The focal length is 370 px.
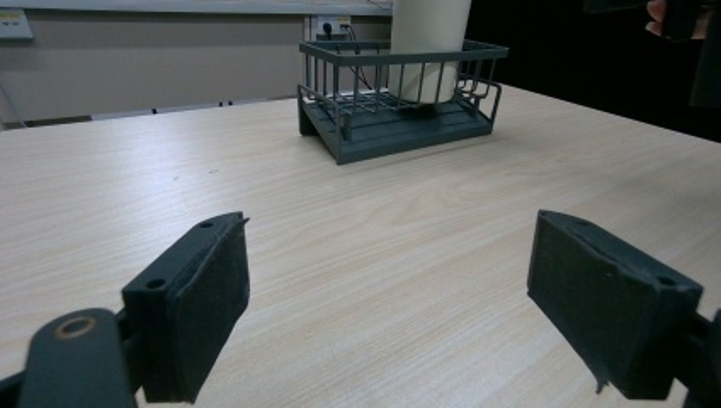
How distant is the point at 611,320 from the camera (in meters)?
0.073

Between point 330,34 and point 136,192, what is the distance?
5.327 ft

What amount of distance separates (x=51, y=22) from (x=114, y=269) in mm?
1458

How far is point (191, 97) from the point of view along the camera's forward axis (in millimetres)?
1542

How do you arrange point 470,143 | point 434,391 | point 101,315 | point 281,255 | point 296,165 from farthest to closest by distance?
point 470,143
point 296,165
point 281,255
point 434,391
point 101,315

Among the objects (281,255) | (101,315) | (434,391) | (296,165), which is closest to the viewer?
(101,315)

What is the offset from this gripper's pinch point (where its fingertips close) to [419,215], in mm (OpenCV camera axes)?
(38, 1, 187)

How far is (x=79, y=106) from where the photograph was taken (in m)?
1.349

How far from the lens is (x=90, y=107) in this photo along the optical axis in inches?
53.93

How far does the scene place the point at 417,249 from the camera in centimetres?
26.1

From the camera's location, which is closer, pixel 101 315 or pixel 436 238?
pixel 101 315

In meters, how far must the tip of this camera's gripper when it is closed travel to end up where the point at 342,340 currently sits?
0.101

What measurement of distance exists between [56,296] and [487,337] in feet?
0.778

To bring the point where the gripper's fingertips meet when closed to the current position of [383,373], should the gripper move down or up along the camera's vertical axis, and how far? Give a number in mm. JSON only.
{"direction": "down", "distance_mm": 73}

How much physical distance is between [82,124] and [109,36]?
1161 mm

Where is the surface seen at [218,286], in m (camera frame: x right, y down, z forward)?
(-0.031, 0.018, 0.080)

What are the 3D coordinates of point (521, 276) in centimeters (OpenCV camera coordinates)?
(10.6, 4.7, 24.2)

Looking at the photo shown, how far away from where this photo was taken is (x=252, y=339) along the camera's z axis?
188mm

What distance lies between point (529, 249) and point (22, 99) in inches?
65.54

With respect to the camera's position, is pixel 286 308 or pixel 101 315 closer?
pixel 101 315

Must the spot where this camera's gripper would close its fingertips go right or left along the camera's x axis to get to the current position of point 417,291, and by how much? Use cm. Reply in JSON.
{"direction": "right", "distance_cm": 2.5}

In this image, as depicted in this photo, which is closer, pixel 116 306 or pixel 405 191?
pixel 116 306

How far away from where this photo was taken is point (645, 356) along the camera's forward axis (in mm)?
67

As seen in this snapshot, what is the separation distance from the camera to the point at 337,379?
0.171 m

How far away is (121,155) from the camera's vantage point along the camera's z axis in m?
0.365

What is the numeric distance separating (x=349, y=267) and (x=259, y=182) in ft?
0.452

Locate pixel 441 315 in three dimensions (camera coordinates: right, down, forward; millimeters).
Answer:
(46, 63, 210)
